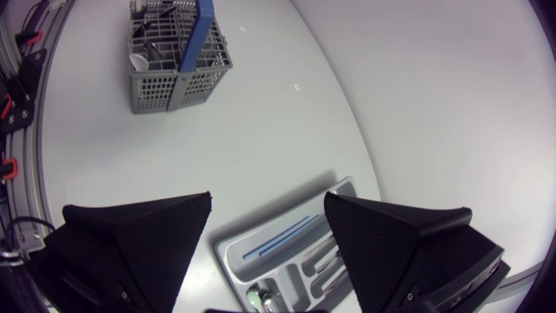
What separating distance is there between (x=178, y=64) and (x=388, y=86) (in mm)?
645

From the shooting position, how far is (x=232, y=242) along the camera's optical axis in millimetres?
275

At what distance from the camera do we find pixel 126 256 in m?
0.038

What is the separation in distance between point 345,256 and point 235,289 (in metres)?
0.264

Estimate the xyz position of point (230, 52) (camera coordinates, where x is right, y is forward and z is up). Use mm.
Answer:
(-96, 439, 229)

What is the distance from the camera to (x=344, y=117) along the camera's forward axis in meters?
0.643

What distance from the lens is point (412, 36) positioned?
44.8 cm

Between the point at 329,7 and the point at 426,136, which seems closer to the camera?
the point at 426,136

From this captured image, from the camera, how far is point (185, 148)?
1.029 ft

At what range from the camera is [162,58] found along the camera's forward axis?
8.36 inches

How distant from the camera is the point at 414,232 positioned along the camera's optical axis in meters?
0.039

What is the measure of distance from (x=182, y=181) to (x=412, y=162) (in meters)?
0.691

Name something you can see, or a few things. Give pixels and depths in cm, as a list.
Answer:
- thin blue rod (277, 244): 35.0 cm

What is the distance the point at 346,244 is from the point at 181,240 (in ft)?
0.239

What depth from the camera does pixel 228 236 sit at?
1.012ft

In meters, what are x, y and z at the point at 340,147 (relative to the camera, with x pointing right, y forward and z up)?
(0.215, 0.574, -0.003)

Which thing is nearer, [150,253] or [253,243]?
[150,253]

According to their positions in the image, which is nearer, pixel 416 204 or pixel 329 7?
pixel 416 204
